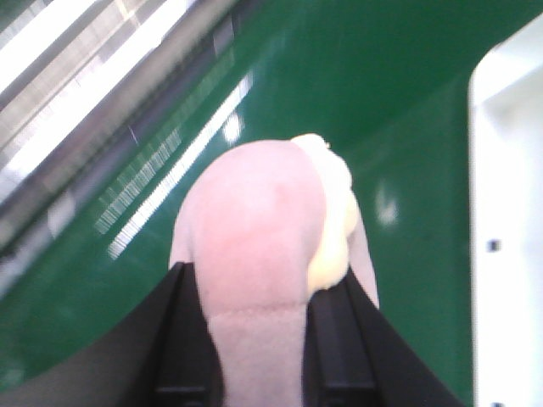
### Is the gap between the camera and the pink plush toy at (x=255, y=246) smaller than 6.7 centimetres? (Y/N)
N

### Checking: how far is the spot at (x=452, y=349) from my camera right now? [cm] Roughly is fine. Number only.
24

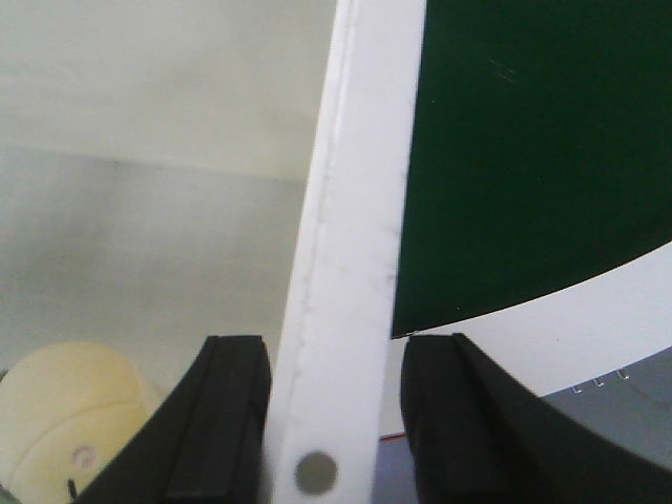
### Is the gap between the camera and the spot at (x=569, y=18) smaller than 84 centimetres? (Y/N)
Y

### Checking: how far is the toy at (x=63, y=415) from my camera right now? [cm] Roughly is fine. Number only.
24

